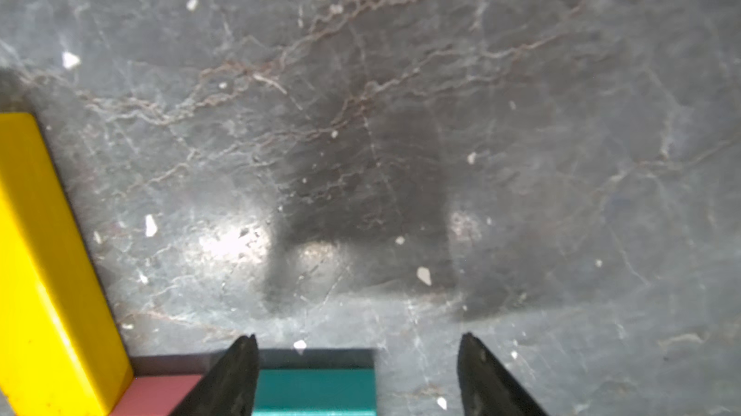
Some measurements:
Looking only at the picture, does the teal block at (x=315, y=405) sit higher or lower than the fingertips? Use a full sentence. In the picture, the teal block at (x=315, y=405) appears lower than the fingertips.
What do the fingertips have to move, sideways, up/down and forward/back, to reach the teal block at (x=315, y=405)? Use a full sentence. The end effector reaches the teal block at (x=315, y=405) with its fingertips after moving 17 mm to the left, 23 mm down and 2 mm back.
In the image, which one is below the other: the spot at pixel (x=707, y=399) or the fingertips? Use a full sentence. In the image, the spot at pixel (x=707, y=399) is below the fingertips.
